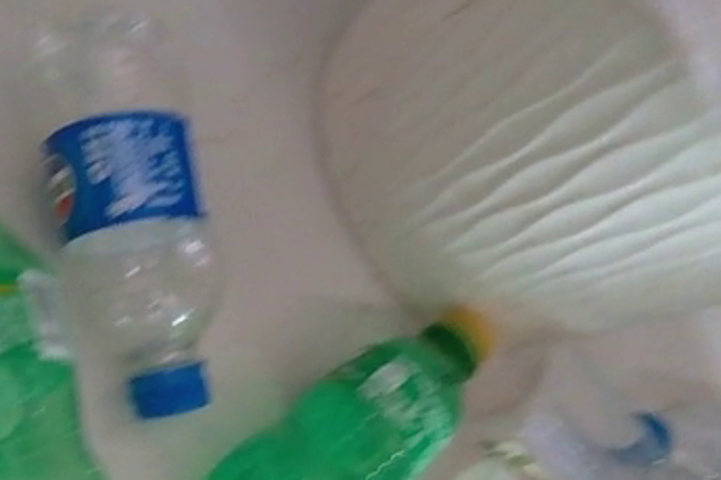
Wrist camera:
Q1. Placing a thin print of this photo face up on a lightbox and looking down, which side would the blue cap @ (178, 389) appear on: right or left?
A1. Left

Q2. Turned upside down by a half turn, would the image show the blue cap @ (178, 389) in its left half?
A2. No

